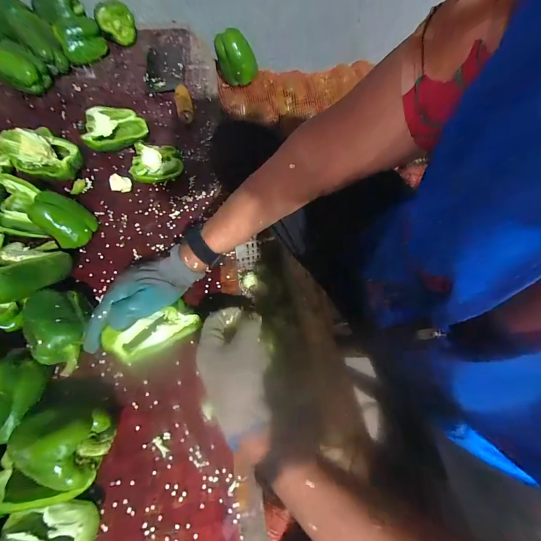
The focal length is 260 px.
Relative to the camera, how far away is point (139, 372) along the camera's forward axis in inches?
14.23

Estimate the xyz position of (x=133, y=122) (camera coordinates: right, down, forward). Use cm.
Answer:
(-25.1, -27.0, 47.7)

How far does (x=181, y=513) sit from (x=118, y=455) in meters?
0.102

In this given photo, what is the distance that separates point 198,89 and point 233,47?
140 mm

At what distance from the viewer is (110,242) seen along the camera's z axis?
42.9 cm

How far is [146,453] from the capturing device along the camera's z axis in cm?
32.7

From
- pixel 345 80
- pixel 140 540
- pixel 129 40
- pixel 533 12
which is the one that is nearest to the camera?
pixel 533 12

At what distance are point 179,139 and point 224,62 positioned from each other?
0.866 feet

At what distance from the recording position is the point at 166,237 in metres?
0.440

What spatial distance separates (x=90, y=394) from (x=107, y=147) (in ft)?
1.340

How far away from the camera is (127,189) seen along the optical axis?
1.520 ft

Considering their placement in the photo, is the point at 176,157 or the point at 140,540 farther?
the point at 176,157

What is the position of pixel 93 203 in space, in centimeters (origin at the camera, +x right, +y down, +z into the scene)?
(-30.3, -11.5, 44.8)

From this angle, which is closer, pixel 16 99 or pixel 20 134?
pixel 20 134

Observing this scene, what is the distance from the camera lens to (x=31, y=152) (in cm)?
42.1

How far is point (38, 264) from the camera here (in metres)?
0.356

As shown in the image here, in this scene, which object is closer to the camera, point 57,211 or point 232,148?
point 57,211

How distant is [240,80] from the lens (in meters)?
0.638

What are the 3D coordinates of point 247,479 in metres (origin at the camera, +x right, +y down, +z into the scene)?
(-0.028, 0.256, 0.320)

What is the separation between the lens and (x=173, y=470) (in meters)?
0.323

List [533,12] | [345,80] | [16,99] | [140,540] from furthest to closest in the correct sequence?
[345,80], [16,99], [140,540], [533,12]

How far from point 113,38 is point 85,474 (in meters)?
0.774

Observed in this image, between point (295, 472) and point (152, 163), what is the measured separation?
485mm
